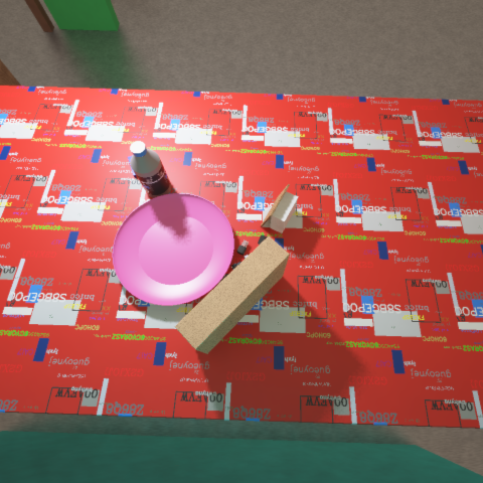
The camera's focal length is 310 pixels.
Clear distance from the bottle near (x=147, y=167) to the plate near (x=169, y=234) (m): 0.011 m
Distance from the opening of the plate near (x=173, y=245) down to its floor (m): 0.024 m
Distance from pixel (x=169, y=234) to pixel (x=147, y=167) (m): 0.158 m
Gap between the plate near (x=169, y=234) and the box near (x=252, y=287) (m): 0.033 m
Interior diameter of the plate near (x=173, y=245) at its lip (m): 0.264 m
